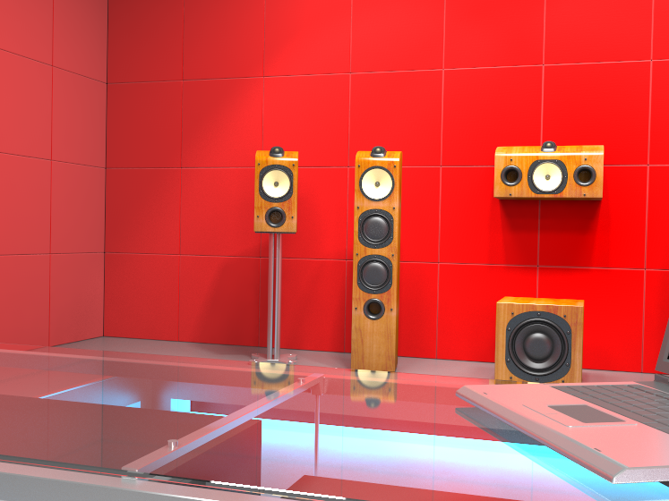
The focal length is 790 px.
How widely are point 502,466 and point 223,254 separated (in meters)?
3.88

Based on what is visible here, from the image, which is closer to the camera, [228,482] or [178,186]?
[228,482]

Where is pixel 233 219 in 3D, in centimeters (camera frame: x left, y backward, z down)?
(57, -446, -17)

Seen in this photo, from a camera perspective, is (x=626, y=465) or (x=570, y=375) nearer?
(x=626, y=465)

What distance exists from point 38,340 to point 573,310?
270 centimetres

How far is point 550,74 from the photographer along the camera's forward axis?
393 centimetres

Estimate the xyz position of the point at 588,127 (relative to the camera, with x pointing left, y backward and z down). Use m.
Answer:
(-1.24, -3.87, -0.60)

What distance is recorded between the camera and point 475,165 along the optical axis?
4.05m

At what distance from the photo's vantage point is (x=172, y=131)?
457 cm

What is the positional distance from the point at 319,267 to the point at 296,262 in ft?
0.43

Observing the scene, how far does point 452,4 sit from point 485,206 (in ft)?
3.45

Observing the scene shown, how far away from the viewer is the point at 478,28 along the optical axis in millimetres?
4032

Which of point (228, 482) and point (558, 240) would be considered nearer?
point (228, 482)

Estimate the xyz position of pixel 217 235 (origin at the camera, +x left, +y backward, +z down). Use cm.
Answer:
(66, -449, -8)

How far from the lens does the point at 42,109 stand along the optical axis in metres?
4.16

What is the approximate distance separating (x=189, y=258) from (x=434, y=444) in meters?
3.91

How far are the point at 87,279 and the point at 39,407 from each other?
3853 mm

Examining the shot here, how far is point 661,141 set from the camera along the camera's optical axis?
12.4 feet

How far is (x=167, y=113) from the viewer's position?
4.58m

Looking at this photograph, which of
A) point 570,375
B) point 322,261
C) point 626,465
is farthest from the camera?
point 322,261

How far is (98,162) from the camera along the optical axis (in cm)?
464

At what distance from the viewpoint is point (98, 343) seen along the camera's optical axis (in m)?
4.42

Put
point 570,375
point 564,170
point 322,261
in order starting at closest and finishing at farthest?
point 570,375, point 564,170, point 322,261
